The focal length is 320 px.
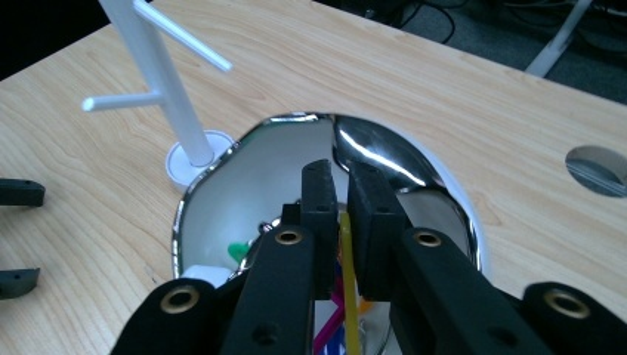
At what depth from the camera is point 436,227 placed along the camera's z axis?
116 millimetres

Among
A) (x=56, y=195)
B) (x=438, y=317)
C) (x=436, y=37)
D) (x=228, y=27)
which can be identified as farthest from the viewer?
(x=436, y=37)

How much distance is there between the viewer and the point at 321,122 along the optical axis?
0.14 metres

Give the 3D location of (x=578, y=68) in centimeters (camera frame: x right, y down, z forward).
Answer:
(104.8, -42.7, 125.6)

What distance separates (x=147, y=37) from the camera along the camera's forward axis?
17.0 cm

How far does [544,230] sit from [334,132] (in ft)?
0.62

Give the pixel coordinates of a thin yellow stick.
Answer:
(348, 289)

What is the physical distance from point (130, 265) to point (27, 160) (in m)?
0.17

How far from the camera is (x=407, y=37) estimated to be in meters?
0.35

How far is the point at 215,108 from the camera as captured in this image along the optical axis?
12.30 inches

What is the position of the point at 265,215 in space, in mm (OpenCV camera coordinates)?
(-28, 23, 193)

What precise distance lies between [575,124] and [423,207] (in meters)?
0.24

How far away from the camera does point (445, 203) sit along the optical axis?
11.3cm

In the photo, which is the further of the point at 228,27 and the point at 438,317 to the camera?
the point at 228,27

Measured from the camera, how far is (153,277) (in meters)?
0.22

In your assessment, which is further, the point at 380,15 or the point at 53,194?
the point at 380,15

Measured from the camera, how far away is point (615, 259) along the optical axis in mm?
204

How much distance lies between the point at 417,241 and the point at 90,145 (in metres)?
0.32

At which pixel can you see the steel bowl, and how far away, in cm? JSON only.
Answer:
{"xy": [222, 190], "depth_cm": 16.4}
